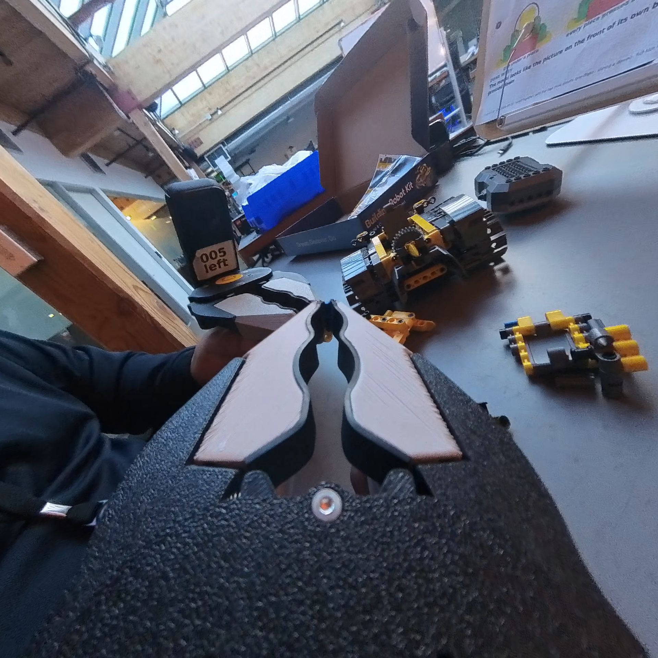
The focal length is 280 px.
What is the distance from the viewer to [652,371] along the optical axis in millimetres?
137

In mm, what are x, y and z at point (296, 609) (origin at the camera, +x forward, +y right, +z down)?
(40, -5, 40)

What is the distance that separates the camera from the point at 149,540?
0.164ft

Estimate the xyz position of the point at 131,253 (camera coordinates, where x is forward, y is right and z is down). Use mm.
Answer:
(4149, -2964, -1136)

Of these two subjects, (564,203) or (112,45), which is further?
(112,45)

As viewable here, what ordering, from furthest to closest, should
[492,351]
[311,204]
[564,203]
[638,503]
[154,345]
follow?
[154,345] → [311,204] → [564,203] → [492,351] → [638,503]

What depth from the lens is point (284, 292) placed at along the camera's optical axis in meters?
0.206

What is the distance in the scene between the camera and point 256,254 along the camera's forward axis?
860 mm

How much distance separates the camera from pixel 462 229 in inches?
9.50

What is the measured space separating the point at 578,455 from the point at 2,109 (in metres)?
5.831

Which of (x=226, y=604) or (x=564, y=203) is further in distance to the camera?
(x=564, y=203)

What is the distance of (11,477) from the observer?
0.204 metres

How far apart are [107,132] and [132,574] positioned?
19.360 ft

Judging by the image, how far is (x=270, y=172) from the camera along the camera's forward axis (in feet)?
2.755

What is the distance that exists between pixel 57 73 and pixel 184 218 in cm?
555.9

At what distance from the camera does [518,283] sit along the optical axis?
231 millimetres

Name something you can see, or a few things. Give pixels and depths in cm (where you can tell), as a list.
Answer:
- dark hub (516,185): 28.2 cm
- blue pin (327,303)
- open box (370,124): 63.5 cm

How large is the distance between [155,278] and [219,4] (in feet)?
13.053
